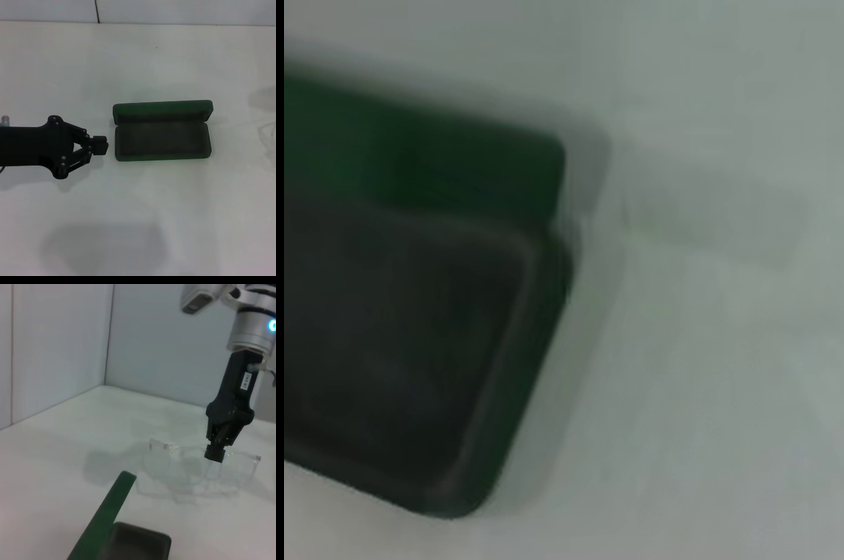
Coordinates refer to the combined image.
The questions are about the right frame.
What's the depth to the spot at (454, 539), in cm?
I'd say 29.0 cm.
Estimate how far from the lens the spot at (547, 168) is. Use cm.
Estimated at 26.7 cm.
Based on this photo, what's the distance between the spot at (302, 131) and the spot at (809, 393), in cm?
Looks like 11.3 cm.
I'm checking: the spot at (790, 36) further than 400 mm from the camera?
No.
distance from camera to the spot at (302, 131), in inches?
About 9.0 in.
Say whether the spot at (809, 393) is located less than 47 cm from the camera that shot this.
Yes.
